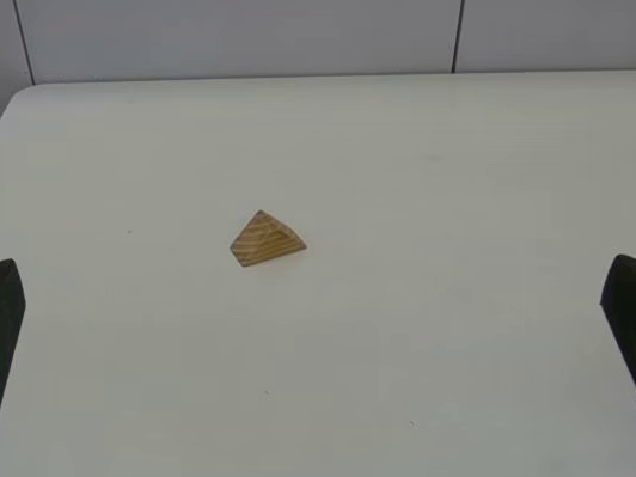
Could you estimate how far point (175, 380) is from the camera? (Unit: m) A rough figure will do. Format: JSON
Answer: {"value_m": 0.43}
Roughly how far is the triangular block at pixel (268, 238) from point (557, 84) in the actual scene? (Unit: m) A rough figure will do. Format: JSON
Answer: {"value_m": 0.36}
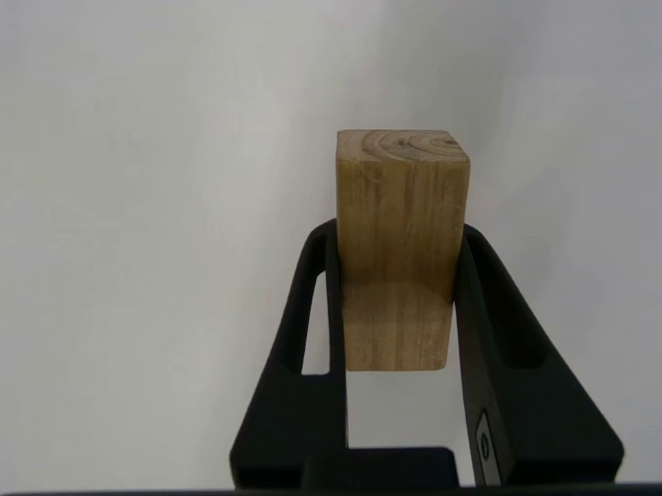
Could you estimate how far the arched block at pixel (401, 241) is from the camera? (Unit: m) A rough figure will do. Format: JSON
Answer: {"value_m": 0.10}
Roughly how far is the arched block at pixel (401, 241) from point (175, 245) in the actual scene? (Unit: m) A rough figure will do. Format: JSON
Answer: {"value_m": 0.13}
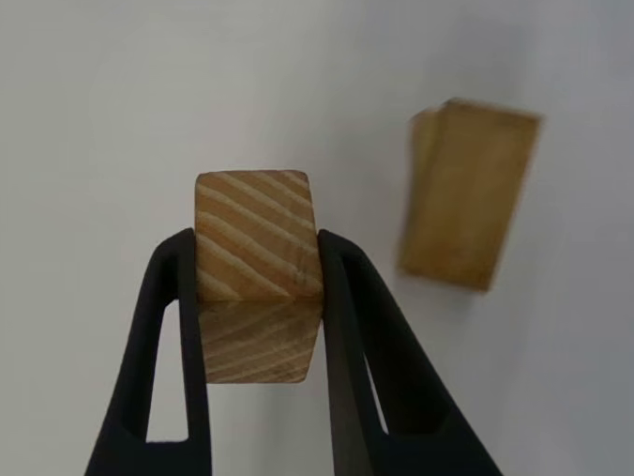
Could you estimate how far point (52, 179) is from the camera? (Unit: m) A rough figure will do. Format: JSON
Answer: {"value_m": 0.25}
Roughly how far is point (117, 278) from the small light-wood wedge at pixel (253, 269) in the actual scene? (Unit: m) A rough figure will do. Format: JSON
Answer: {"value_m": 0.15}
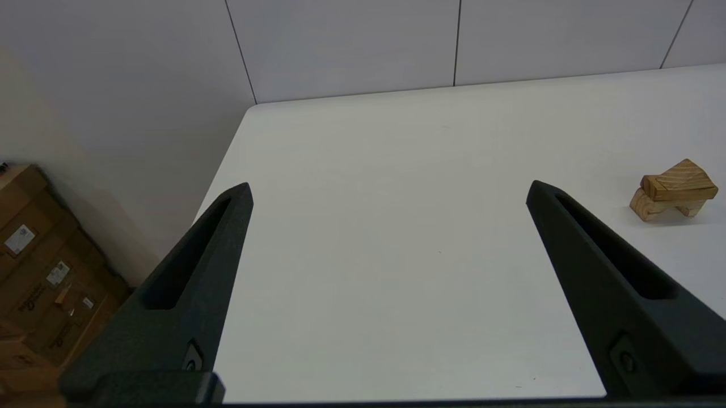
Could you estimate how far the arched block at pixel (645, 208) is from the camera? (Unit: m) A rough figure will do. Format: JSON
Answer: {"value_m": 0.42}
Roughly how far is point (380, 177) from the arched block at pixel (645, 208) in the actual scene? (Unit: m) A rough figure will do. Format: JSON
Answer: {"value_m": 0.32}
